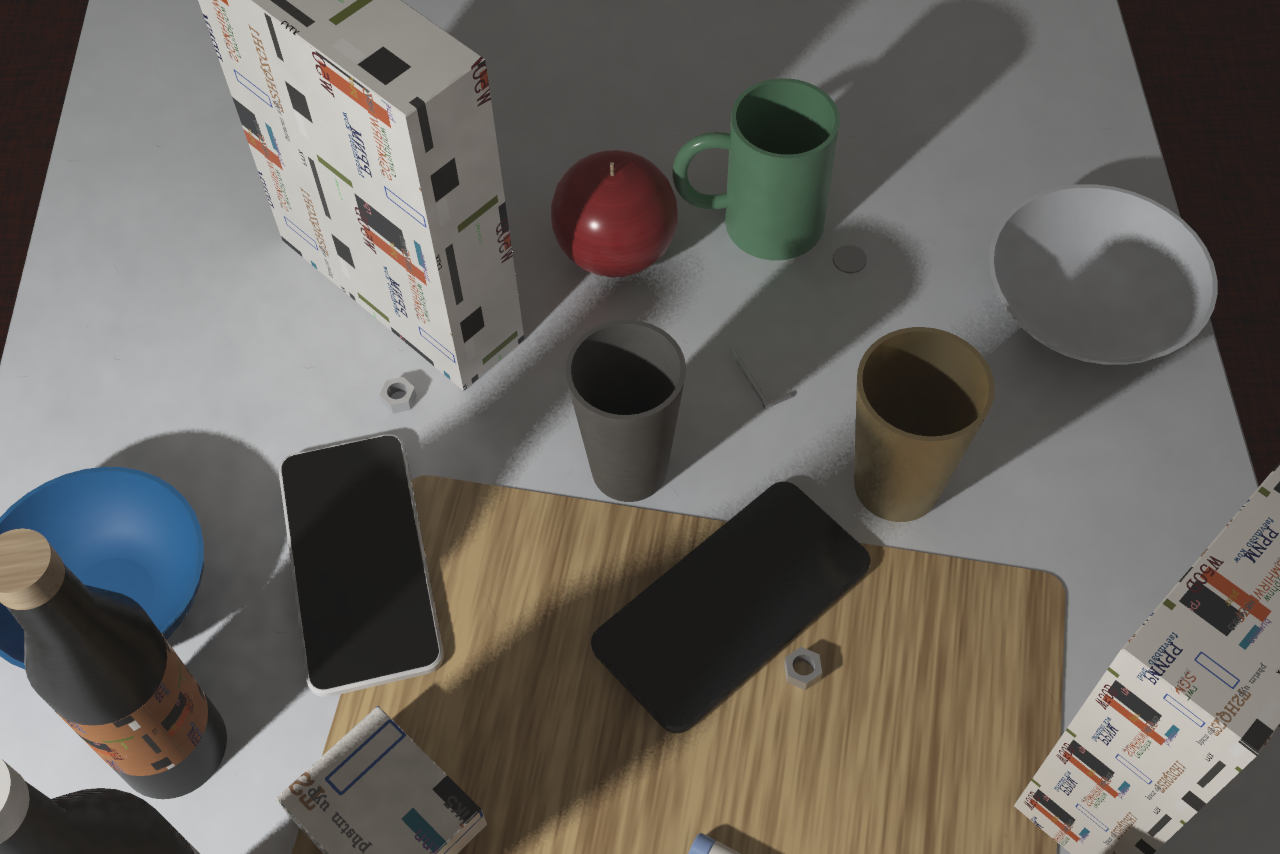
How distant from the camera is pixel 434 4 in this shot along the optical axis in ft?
3.645

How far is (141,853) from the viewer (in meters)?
0.566

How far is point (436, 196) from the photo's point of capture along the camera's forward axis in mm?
774

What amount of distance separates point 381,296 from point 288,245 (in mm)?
111

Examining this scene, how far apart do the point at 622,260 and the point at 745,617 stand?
24.7cm

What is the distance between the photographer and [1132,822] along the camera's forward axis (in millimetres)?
690

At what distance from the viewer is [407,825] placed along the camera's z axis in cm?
74.9

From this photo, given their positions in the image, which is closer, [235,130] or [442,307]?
[442,307]

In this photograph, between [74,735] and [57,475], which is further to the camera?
[57,475]

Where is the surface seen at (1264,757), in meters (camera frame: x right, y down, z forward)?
(0.342, 0.181, 0.793)

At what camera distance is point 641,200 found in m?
0.914

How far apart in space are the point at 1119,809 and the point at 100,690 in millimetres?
481

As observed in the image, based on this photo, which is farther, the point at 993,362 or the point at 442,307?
the point at 993,362

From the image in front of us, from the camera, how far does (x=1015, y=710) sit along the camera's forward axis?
807mm

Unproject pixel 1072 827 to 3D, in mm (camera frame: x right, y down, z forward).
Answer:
(221, 205, 742)

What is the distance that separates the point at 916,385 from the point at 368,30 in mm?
364

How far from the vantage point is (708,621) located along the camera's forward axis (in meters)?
0.829
